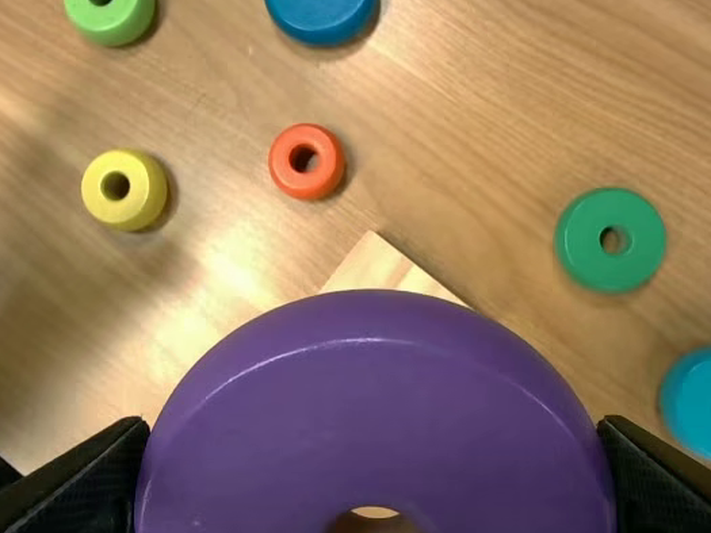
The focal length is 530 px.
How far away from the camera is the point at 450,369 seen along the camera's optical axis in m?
0.073

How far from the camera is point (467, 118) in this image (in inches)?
12.01

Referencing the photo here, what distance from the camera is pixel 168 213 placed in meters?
0.324

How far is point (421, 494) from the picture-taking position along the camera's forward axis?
78mm

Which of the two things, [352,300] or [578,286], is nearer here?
[352,300]

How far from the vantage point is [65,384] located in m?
0.331

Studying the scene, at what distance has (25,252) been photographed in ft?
1.095

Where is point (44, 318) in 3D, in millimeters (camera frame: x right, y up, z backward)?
(-195, -33, -332)

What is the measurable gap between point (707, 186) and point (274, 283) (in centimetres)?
25.7

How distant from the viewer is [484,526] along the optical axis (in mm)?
79

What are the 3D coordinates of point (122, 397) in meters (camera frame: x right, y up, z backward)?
(-0.143, -0.080, -0.327)

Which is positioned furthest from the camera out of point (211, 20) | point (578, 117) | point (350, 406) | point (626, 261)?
point (211, 20)

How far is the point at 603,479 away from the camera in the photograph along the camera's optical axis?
6.6cm

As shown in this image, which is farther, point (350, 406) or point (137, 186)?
point (137, 186)

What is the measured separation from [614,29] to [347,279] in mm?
212

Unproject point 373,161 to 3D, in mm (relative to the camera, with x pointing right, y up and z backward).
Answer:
(11, 62, -311)

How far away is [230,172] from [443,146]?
0.129 metres

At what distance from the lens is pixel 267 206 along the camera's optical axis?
0.318 meters

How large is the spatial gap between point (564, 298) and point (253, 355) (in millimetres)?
261

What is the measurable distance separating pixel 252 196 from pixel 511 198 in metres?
0.153

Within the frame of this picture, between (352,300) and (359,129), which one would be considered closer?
(352,300)

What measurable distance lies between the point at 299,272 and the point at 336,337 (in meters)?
0.244

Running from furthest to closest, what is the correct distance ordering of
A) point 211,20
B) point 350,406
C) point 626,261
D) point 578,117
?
point 211,20 → point 578,117 → point 626,261 → point 350,406
